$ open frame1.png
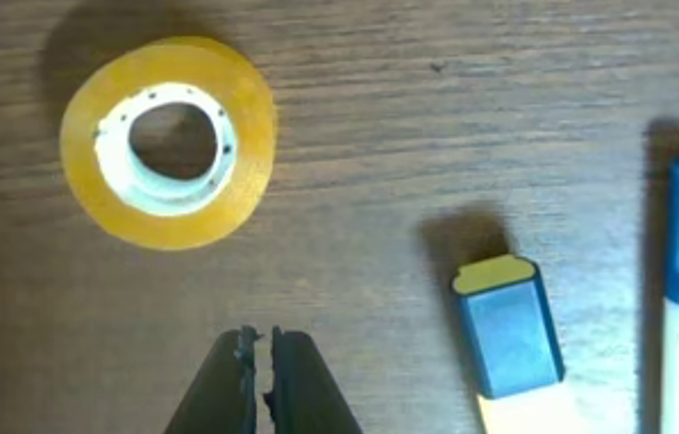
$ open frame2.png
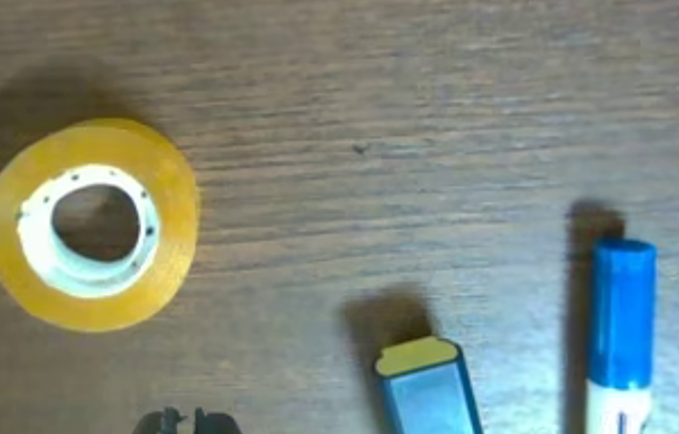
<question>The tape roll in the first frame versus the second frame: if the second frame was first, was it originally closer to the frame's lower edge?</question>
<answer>yes</answer>
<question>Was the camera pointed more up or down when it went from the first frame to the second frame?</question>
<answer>up</answer>
